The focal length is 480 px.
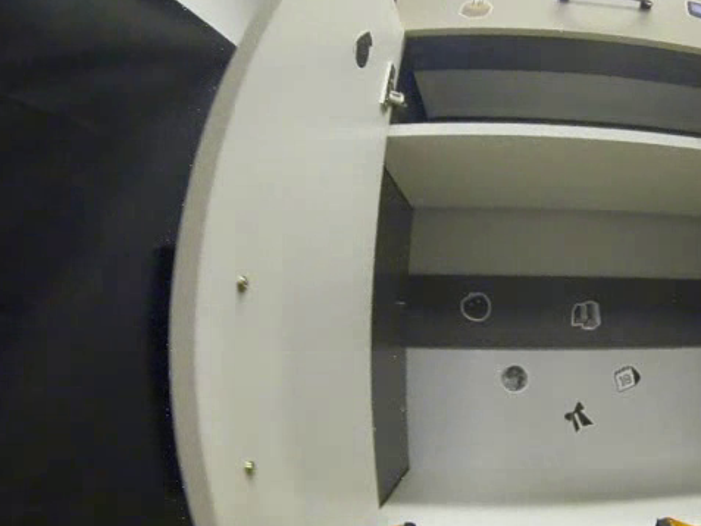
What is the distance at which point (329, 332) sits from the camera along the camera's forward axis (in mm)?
338

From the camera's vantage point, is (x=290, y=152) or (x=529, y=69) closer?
(x=290, y=152)

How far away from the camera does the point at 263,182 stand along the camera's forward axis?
0.799 feet

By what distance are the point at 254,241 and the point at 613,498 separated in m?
0.49

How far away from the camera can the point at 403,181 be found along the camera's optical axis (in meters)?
0.59

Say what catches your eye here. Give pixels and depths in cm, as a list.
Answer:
- white cabinet [578,375]: 57.9 cm
- cabinet shelves [585,514]: 37.9 cm

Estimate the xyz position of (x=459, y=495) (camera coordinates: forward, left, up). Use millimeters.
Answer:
(487, -110, -314)

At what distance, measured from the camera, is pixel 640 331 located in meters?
0.56

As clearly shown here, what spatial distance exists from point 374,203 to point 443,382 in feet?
1.10

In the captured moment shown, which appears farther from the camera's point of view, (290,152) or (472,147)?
(472,147)

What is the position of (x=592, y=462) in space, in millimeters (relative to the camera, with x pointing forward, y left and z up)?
(545, -328, -326)

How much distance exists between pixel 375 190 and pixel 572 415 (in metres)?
0.44

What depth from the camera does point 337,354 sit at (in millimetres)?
348

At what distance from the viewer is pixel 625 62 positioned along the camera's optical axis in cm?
45.6

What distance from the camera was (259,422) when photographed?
0.23 metres

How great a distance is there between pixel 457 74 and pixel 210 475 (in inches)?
22.96

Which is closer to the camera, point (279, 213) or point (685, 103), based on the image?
point (279, 213)

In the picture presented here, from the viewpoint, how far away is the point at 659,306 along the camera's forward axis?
0.56m
